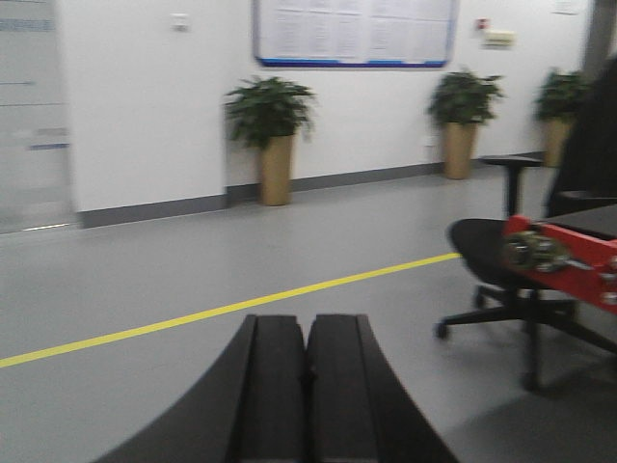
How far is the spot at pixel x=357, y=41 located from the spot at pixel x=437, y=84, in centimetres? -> 85.1
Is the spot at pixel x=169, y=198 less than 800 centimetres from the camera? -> Yes.
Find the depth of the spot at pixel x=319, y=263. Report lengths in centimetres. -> 250.7
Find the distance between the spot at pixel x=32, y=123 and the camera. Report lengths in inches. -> 116.5
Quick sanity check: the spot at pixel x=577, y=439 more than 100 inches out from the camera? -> No.
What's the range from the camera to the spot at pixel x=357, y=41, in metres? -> 3.458
